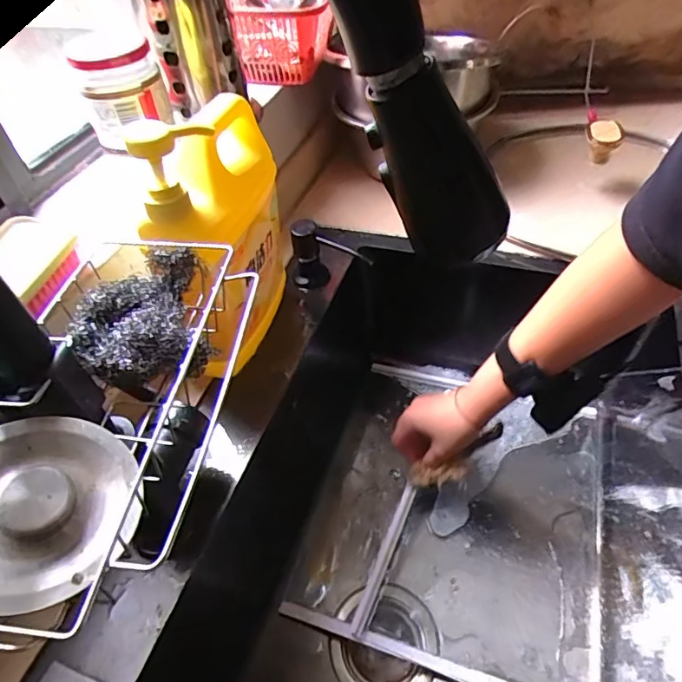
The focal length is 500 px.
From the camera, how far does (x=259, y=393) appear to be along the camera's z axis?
1.561 ft

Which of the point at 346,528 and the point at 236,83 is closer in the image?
the point at 236,83

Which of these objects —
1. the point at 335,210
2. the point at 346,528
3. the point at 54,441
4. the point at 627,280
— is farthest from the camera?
the point at 335,210

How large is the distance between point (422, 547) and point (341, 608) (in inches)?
4.39

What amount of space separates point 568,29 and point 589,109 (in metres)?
0.127

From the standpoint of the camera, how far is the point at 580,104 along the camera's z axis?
79.6 centimetres

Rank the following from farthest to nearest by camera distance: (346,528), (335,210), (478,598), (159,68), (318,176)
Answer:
(318,176) → (335,210) → (346,528) → (478,598) → (159,68)

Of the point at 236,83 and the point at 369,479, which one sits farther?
the point at 369,479

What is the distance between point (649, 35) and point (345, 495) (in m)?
0.798

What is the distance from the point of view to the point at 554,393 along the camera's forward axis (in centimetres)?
48.7

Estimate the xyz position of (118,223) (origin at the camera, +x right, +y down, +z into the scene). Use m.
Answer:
(-0.244, -0.129, 0.543)

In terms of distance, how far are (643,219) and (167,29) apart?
0.441 m

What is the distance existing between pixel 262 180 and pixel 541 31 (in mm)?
580

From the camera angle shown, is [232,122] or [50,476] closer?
[50,476]

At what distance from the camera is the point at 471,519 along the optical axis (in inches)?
22.78

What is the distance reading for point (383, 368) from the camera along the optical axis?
733 mm

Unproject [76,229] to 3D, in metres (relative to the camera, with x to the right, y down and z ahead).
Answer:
(-0.298, -0.126, 0.559)

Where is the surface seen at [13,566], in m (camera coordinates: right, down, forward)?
(-0.134, 0.092, 0.203)

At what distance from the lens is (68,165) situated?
1.622 ft

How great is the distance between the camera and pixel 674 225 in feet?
0.978

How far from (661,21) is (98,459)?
0.922 meters

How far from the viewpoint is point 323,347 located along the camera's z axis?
0.733m

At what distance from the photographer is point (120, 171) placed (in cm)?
49.4
